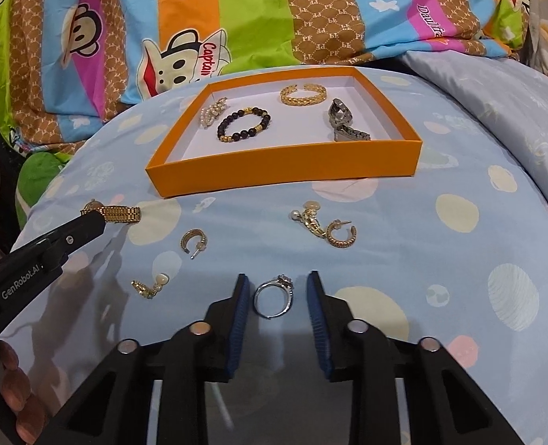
Input: Okay, the planet-print bed @ (455, 256) versus the surface at (430, 128): which one's closer to the camera?
Output: The planet-print bed @ (455, 256).
Input: Find the depth of the surface at (304, 363).
Output: 100 mm.
Input: Of the surface at (431, 49) and the surface at (476, 280), is the latter farther from the camera? Reply YES or NO.
Output: NO.
Input: The surface at (236, 391) is how far from the camera?
Output: 95 mm.
Input: The surface at (480, 281) — depth?
Output: 103 mm.
Input: Depth reading at the surface at (88, 197)?
Output: 228 mm.
Input: What is the direct line distance between the surface at (236, 391) and the planet-print bed @ (455, 256)?
Output: 142 mm.
